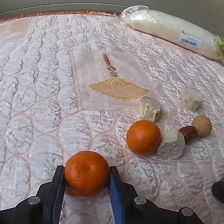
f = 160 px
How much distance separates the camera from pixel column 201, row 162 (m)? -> Estimated at 0.155 metres.
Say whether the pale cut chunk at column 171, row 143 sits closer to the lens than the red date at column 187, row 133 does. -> yes
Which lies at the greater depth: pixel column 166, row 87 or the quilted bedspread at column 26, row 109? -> It's pixel column 166, row 87.
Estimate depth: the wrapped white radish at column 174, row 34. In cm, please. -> Close to 32.0 centimetres.
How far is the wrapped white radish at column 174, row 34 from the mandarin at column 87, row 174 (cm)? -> Around 35.5 centimetres, point to point.
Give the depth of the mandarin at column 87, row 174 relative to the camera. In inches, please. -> 3.9 inches.
